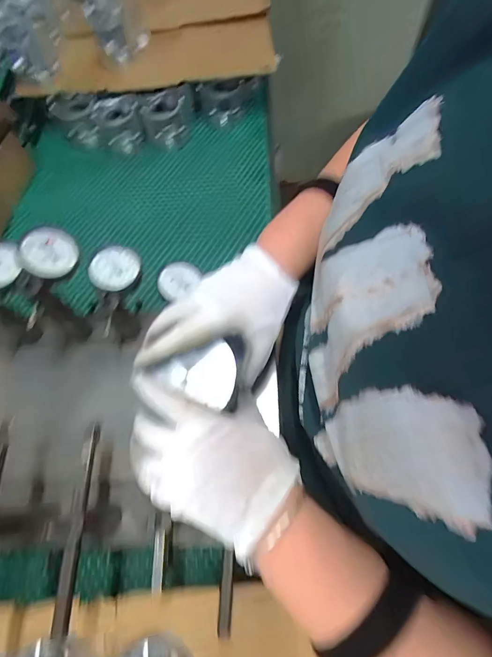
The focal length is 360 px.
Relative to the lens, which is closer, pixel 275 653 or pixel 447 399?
pixel 447 399

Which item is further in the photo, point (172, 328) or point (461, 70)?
point (172, 328)

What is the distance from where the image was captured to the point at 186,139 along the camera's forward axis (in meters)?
0.842

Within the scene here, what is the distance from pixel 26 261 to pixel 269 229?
23.8cm

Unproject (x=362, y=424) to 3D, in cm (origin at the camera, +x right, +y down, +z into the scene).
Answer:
(6.0, 5.0, 18.6)

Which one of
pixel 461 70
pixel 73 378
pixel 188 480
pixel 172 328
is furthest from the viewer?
pixel 73 378

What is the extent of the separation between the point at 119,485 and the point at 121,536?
1.97 inches

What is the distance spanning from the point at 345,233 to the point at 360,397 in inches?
4.09

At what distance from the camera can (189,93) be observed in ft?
2.754

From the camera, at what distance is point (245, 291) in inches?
12.72

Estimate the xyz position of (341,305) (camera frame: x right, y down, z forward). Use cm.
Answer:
(5.7, -1.3, 21.3)

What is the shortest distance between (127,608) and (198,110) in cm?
92.6

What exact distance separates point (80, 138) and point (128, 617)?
983 mm

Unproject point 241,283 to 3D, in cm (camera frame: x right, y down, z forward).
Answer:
(-0.4, -4.1, 32.8)

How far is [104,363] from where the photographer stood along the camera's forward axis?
420mm

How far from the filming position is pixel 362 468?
7.48 inches

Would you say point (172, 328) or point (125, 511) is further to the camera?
point (125, 511)

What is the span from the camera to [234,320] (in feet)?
1.041

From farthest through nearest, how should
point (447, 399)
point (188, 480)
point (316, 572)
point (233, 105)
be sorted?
point (233, 105)
point (188, 480)
point (316, 572)
point (447, 399)

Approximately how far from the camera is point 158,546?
0.996 ft

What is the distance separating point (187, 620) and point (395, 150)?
0.428 meters

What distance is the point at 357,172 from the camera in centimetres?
22.8

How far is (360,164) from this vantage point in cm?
22.8
